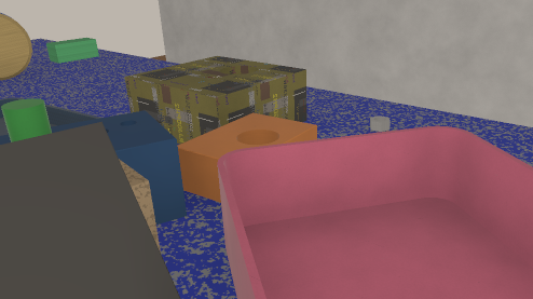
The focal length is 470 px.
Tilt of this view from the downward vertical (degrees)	68 deg
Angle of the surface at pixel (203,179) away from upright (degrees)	0 deg
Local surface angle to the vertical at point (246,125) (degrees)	89 deg
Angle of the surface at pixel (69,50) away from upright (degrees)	0 deg
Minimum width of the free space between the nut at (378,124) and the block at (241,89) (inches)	2.3 in
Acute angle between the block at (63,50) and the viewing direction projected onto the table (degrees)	46 deg
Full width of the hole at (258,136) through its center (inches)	1.1 in
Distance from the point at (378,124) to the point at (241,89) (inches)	4.8 in
